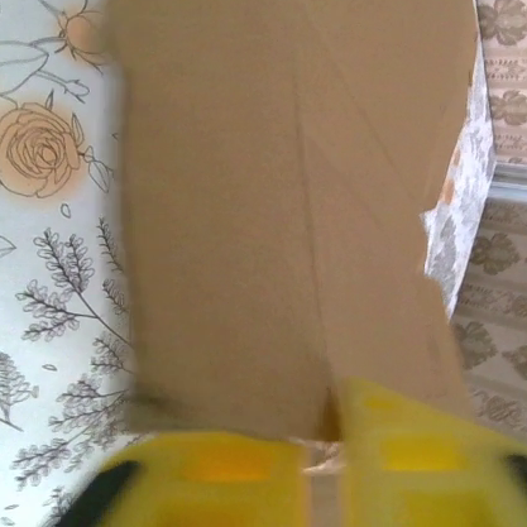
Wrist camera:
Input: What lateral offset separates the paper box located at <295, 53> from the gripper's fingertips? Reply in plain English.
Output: The horizontal offset in the image from the tool tip to the paper box located at <295, 53> is 1.2 centimeters to the left.
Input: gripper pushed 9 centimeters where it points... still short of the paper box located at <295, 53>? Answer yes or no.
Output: Yes.
